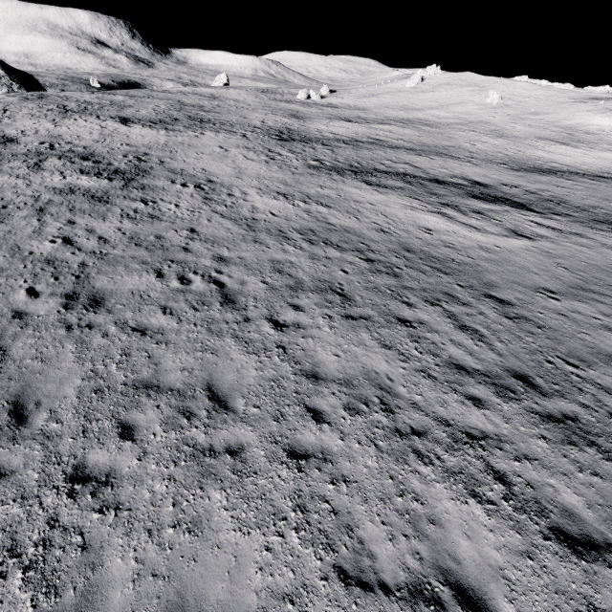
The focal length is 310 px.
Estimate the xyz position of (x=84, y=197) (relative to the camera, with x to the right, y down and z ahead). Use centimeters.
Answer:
(-1200, -589, 1659)

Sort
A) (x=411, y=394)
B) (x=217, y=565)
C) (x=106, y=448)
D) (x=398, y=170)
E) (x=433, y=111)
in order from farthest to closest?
(x=433, y=111)
(x=398, y=170)
(x=411, y=394)
(x=106, y=448)
(x=217, y=565)

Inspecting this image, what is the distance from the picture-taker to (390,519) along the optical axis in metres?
5.55

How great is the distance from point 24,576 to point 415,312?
10805 millimetres

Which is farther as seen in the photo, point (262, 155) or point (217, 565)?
point (262, 155)

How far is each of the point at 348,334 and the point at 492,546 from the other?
5.66m

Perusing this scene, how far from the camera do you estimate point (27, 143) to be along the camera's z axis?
80.8ft

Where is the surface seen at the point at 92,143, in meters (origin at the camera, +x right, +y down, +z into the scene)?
(-18.51, -14.04, 26.50)

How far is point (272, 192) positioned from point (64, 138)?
22.1 meters

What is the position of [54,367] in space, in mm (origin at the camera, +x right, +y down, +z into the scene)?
(-6240, 1527, 7578)

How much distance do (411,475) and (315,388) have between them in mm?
2796

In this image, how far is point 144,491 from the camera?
557 cm

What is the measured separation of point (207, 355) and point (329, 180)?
63.3ft

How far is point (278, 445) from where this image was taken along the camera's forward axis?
648cm

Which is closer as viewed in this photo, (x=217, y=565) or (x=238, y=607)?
(x=238, y=607)

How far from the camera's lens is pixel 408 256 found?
14141 mm

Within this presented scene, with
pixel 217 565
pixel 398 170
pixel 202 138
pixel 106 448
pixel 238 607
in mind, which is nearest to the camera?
pixel 238 607

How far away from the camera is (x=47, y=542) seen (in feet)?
16.0

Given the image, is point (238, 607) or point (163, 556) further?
point (163, 556)

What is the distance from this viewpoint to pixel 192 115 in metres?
46.4

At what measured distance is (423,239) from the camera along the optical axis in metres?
15.9

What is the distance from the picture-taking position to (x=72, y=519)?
5.15 metres

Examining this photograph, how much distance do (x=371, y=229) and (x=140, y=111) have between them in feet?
153
